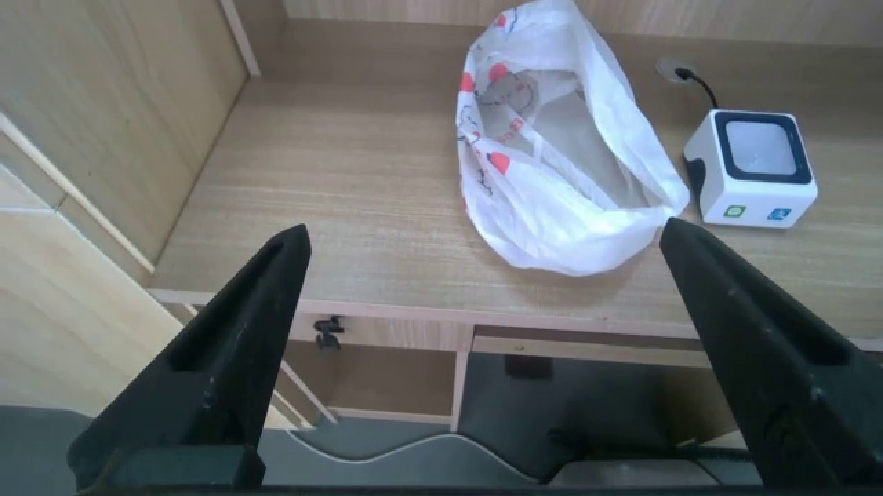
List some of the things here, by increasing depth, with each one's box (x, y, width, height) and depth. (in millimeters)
white cube device: [684, 109, 134, 120]; 456 mm
white plastic bag: [455, 0, 233, 276]; 514 mm

